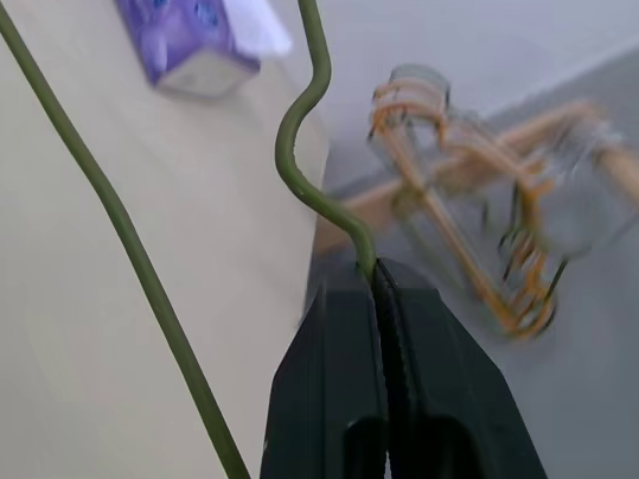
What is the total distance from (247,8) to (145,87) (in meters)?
0.116

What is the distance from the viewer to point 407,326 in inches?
2.79

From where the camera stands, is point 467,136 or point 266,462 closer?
point 266,462

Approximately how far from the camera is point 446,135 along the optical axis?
1.335 feet

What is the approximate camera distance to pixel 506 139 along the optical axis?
0.463 m

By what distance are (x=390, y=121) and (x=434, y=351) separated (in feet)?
1.278

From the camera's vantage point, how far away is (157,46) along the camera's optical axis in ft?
1.189

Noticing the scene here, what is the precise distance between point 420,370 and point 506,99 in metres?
0.729

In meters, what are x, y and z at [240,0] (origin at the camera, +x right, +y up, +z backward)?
(-0.070, 0.212, -0.409)

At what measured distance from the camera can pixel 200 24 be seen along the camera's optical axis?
1.223 ft

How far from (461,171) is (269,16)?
0.765 ft

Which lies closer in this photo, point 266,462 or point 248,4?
point 266,462

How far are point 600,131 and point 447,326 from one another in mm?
413

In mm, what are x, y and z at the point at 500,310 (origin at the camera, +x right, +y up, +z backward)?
(186, -72, -479)

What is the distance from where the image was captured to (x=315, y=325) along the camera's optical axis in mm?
74

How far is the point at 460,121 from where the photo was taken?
0.406 m

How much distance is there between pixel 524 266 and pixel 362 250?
412 mm

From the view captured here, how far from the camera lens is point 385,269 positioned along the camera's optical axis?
86 millimetres

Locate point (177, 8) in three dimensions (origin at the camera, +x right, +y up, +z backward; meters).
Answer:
(-0.113, 0.184, -0.366)

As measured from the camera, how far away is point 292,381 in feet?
0.219
